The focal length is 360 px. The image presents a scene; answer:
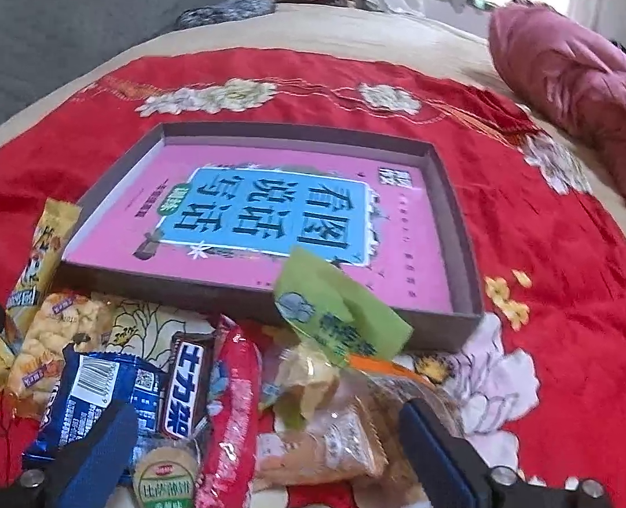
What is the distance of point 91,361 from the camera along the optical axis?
5.65 inches

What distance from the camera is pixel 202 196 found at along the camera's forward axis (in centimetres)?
30.3

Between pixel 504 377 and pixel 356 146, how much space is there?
26.3 cm

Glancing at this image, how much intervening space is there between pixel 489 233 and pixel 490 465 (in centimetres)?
20.1

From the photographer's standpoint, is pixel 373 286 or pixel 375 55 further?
pixel 375 55

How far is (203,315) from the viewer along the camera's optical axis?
0.208 m

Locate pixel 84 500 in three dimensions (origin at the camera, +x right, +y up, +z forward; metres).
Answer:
(-0.054, -0.058, 0.057)

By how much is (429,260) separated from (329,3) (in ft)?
6.129

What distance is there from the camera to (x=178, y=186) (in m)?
0.315

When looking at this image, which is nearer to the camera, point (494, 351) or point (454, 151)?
point (494, 351)

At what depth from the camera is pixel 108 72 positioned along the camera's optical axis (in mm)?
636

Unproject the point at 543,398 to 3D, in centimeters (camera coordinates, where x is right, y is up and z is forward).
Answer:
(14.8, -8.3, 17.6)

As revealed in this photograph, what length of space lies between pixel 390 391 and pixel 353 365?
2.2 cm

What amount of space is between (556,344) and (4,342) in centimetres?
40.0

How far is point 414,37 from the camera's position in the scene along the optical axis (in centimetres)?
99.1

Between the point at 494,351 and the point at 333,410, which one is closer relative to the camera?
the point at 333,410

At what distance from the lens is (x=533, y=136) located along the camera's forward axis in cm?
42.8

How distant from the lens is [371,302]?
18.3 centimetres

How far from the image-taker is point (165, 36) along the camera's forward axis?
868 millimetres

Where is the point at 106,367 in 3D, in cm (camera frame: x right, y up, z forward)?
(-10.1, -5.4, 14.7)

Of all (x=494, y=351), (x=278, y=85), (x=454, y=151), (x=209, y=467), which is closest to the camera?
(x=209, y=467)

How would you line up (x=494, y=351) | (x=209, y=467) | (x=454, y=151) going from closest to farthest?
(x=209, y=467), (x=494, y=351), (x=454, y=151)

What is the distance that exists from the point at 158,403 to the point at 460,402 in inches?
6.64
